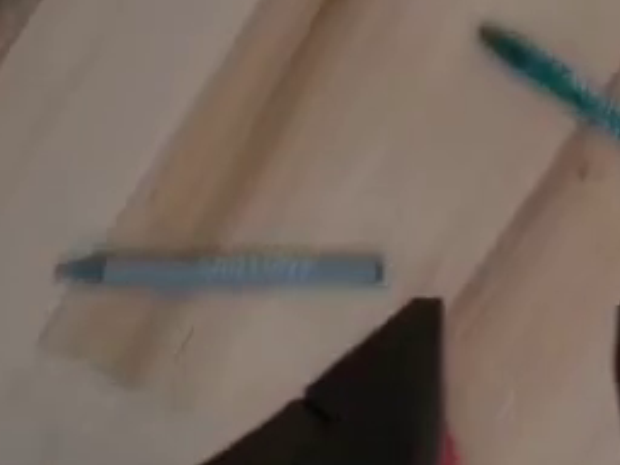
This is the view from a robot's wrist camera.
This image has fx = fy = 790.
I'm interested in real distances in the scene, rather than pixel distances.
The vector from the point at (374, 291) to the point at (93, 289) has a length of 0.077 m.
In camera coordinates, the point at (93, 289) has a depth of 0.231 m.
Measured from the camera, the point at (374, 291) is 0.231 m away.
The estimated distance from the point at (284, 139) to the point at (577, 253) is 0.093 m.
The distance separating the point at (98, 10) and the point at (400, 100) is roughly 0.081 m.
The distance between the lens and the point at (284, 139) is 0.220 m.
